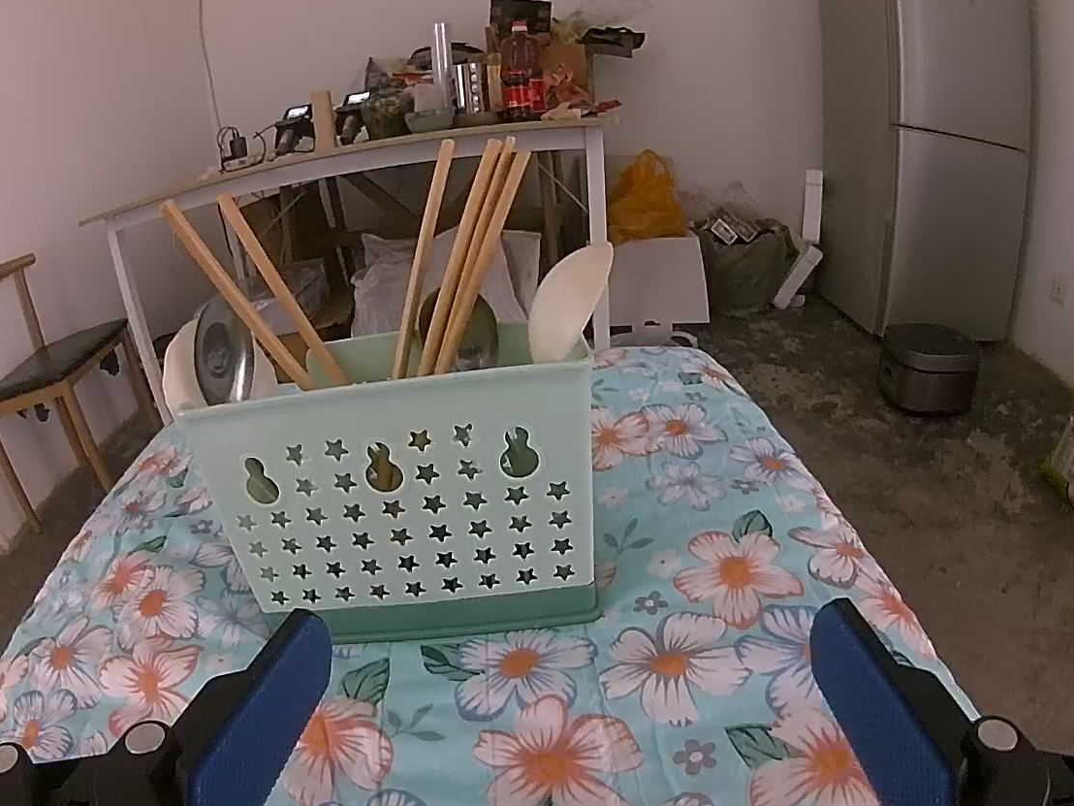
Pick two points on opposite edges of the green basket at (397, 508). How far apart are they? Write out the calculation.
True size ≈ 15.6 cm
Opposite edges: (380, 334), (404, 637)
Apparent size = √((404 - 380)² + (637 - 334)²) = 304 px
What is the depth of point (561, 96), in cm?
160.7
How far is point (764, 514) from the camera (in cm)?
35.6
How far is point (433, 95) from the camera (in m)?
1.289
